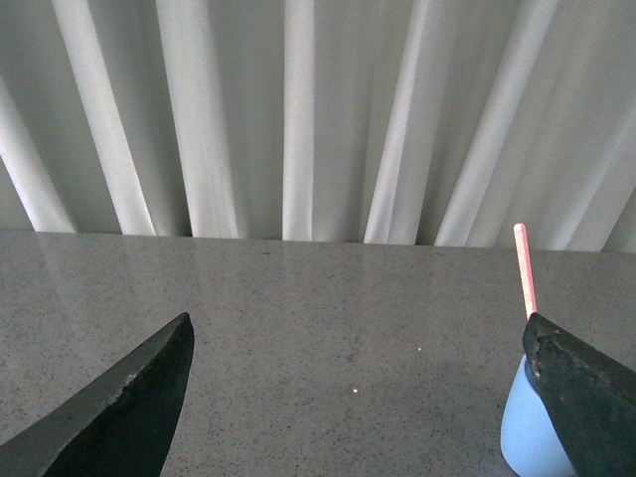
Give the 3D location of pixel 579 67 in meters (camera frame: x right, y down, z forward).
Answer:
(0.342, -0.230, 0.510)

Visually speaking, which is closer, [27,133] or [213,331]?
[213,331]

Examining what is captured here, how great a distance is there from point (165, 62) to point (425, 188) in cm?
41.1

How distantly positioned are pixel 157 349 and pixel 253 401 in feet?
1.16

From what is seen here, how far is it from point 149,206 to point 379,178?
369 millimetres

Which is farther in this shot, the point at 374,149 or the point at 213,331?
the point at 374,149

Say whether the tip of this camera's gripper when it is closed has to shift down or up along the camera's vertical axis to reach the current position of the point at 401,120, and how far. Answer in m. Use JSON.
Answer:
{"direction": "up", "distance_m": 0.190}

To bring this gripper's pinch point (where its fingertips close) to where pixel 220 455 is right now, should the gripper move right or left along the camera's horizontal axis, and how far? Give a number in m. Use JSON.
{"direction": "left", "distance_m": 0.097}

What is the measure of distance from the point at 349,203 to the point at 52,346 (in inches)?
17.83

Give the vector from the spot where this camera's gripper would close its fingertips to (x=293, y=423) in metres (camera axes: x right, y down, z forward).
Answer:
(-0.032, 0.154, 0.285)

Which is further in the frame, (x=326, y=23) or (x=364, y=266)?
(x=364, y=266)

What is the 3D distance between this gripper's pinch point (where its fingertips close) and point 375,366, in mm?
371

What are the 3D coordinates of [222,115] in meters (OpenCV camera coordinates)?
(-0.133, -0.179, 0.552)

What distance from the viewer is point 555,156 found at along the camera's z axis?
0.59 m

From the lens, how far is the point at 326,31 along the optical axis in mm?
486

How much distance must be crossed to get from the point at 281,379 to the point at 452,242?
0.38 m

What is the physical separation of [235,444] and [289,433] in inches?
2.03

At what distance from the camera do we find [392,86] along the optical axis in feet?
1.77

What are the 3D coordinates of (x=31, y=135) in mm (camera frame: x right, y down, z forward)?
(-430, -163, 590)

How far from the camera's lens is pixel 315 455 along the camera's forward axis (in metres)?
0.36

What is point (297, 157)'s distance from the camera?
1.907 ft

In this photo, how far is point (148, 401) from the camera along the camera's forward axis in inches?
3.03

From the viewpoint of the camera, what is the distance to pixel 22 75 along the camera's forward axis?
0.55 meters

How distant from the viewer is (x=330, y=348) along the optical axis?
47.1 cm

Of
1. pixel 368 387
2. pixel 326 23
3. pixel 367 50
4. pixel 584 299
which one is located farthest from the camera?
pixel 584 299

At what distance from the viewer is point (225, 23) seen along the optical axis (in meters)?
0.50

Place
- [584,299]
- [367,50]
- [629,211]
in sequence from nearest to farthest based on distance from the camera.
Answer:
[367,50] → [584,299] → [629,211]
